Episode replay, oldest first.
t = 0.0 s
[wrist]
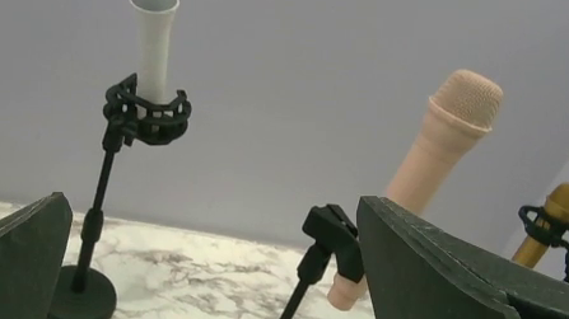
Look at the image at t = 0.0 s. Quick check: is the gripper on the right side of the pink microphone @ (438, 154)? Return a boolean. False
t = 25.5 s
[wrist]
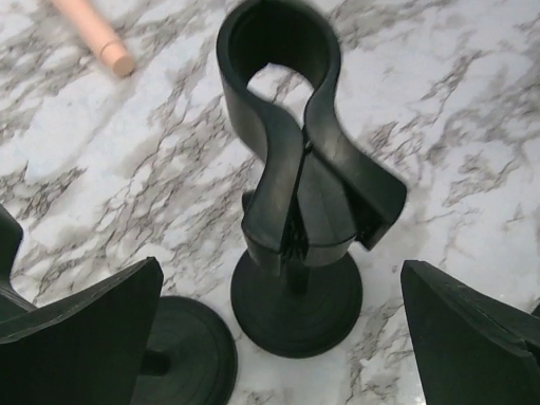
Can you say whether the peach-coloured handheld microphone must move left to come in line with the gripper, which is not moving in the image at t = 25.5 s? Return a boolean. False
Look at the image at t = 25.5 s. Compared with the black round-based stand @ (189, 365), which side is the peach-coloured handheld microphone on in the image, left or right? Left.
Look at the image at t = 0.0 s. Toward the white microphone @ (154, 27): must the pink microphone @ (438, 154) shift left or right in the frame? Left.
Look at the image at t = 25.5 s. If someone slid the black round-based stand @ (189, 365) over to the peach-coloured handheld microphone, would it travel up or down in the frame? Up.
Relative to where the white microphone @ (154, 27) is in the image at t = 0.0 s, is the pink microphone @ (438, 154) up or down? Down.
